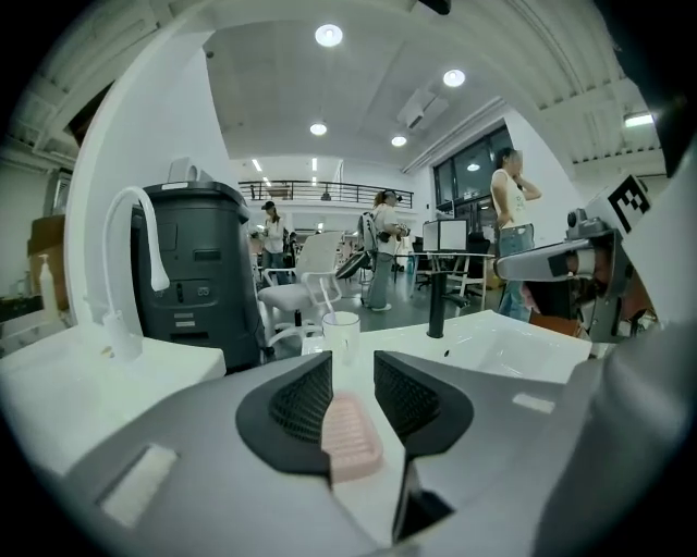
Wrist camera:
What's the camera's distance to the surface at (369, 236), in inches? About 70.7 inches
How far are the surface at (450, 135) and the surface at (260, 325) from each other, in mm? About 6586 millimetres
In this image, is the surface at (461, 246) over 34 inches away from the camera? Yep
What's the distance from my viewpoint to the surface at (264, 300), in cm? About 102.7 centimetres
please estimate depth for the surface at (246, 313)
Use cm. About 72.0 centimetres
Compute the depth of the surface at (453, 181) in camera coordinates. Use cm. About 489.1 centimetres
